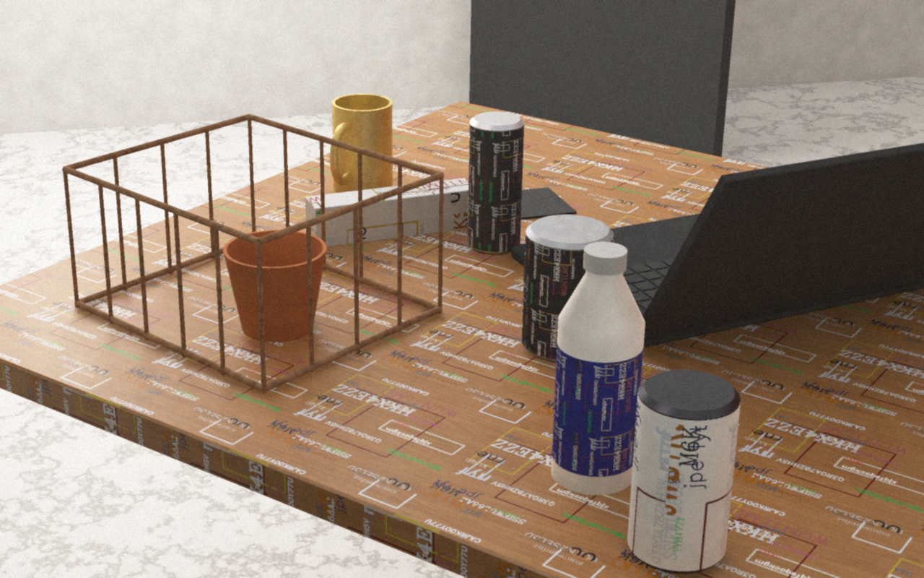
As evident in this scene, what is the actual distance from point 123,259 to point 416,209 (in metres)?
0.31

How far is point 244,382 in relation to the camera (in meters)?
1.25

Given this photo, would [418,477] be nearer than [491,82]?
Yes

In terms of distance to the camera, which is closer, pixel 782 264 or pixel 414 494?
pixel 414 494

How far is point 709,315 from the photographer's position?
1.33m

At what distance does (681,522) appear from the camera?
0.99 meters

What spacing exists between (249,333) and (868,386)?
1.731 ft

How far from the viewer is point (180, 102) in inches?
158.59

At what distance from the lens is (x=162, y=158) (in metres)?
1.41

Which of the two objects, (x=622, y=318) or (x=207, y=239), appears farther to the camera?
(x=207, y=239)

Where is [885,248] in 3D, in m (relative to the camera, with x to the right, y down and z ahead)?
(0.376, -0.036, 1.359)

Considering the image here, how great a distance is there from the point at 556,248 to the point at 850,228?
0.26m

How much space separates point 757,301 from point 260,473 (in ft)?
1.56

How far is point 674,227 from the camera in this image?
5.120ft

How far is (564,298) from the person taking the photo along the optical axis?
1.27m

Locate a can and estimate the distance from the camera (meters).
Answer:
(495,182), 1.482 meters

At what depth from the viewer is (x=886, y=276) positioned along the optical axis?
1407mm

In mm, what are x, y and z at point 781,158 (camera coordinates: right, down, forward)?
(807, -329, 3864)
